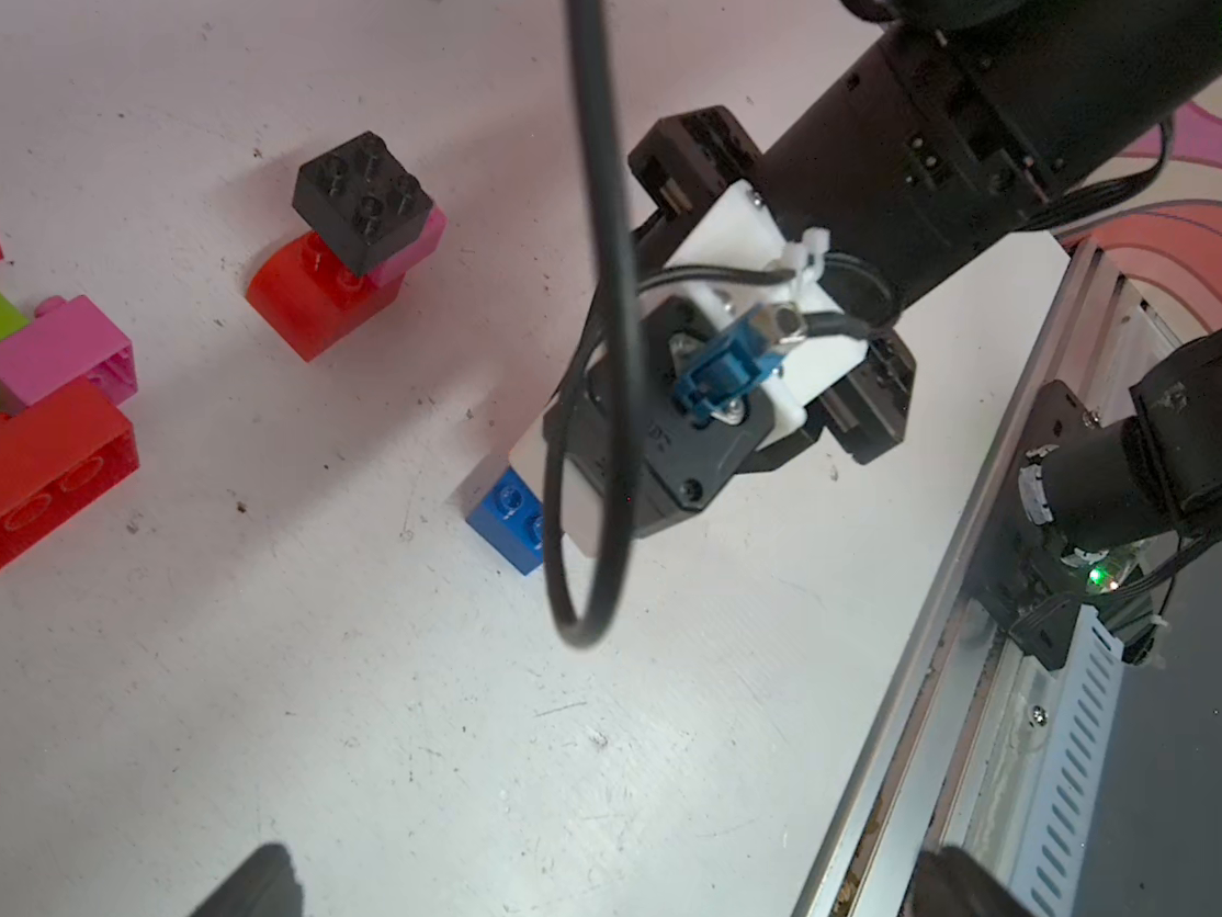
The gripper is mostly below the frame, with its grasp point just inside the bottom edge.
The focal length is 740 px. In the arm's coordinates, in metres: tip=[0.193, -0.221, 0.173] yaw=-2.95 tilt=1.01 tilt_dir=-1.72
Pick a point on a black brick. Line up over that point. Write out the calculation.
Black brick: pixel (359, 201)
Going straight down, the gripper lands at: (352, 870)
Gap right in the picture ≈ -0.035 m
Gap up in the picture ≈ 0.182 m
Picture right, in the arm's axes = (cos(yaw), sin(yaw)) = (cos(-2.95), sin(-2.95)) = (-0.982, -0.190)
Picture up, in the arm's axes = (-sin(yaw), cos(yaw)) = (0.190, -0.982)
Move = gap right × picture right + gap up × picture up = -0.035 × (-0.982, -0.190) + 0.182 × (0.190, -0.982) = (0.069, -0.172) m
New position = tip + move = (0.193, -0.221) + (0.069, -0.172) = (0.262, -0.393) m
Distance to move = √(0.069² + (-0.172)²) = 0.185 m
Lined up already (within 0.02 m)? 0.185 ≥ 0.02, so no
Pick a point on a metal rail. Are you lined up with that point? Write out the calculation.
Metal rail: pixel (890, 735)
Going straight down, the gripper lands at: (352, 870)
Gap right in the picture ≈ 0.236 m
Gap up in the picture ≈ 0.050 m
Picture right, in the arm's axes = (cos(yaw), sin(yaw)) = (cos(-2.95), sin(-2.95)) = (-0.982, -0.190)
Picture up, in the arm's axes = (-sin(yaw), cos(yaw)) = (0.190, -0.982)
Move = gap right × picture right + gap up × picture up = 0.236 × (-0.982, -0.190) + 0.050 × (0.190, -0.982) = (-0.222, -0.094) m
New position = tip + move = (0.193, -0.221) + (-0.222, -0.094) = (-0.029, -0.315) m
Distance to move = √((-0.222)² + (-0.094)²) = 0.241 m
Lined up (within 0.02 m)? 0.241 ≥ 0.02, so no
